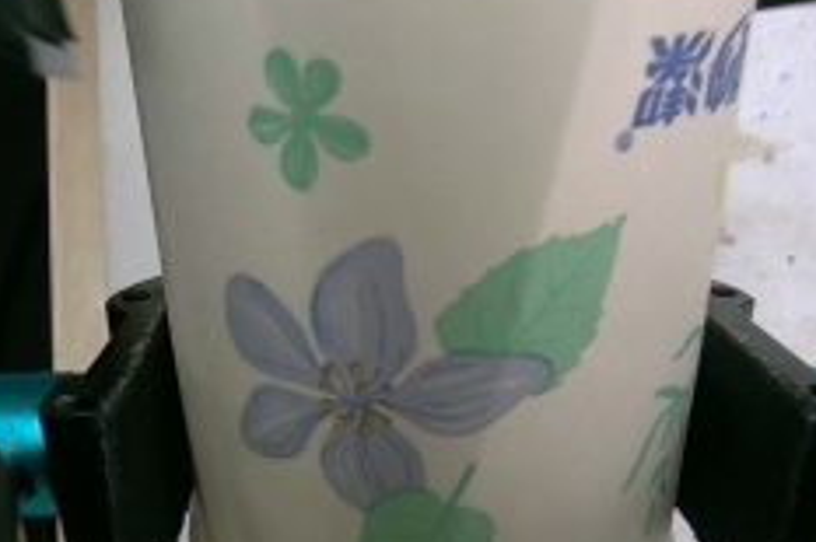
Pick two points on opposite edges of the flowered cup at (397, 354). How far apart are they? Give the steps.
Physical size ≈ 5.8 cm
Edges: (176, 354), (698, 354)
Apparent size = 698 − 176 = 522 px
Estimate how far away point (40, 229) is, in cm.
29.8
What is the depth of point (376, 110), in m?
0.061
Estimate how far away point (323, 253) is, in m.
0.067
